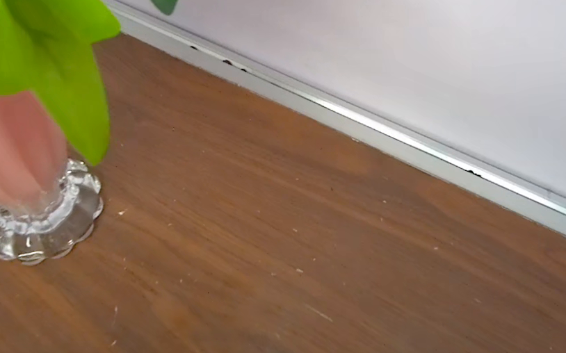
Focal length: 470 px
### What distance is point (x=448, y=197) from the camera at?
17.2 in

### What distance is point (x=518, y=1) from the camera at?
12.5 in

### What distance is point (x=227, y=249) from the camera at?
15.0 in

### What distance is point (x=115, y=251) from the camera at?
14.4 in

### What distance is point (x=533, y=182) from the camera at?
16.1 in

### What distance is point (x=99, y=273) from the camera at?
14.0 in

